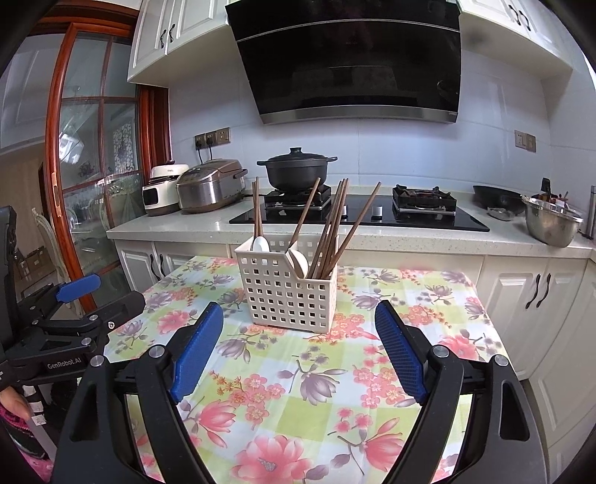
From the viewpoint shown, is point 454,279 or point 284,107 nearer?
point 454,279

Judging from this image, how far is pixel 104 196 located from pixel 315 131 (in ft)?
4.02

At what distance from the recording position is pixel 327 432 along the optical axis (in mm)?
198

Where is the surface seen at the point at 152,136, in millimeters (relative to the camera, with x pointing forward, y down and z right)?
(1169, -731, -978)

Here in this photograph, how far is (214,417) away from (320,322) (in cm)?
21.6

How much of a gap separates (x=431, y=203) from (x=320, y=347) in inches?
23.23

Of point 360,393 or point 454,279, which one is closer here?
point 360,393

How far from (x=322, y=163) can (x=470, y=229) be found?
1.730 ft

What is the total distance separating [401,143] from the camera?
0.91m

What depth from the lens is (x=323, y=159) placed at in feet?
2.49

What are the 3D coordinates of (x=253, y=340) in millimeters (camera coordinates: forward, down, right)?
(357, 157, -77)

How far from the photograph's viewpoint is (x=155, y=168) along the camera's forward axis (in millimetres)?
952

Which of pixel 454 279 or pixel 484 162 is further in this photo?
pixel 484 162

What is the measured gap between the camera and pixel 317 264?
374 mm

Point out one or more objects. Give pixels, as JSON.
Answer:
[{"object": "red-framed glass door", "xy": [93, 186]}]

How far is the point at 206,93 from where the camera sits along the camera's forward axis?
3.464 ft

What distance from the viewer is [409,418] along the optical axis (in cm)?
19.4

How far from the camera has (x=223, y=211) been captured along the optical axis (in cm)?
89.2
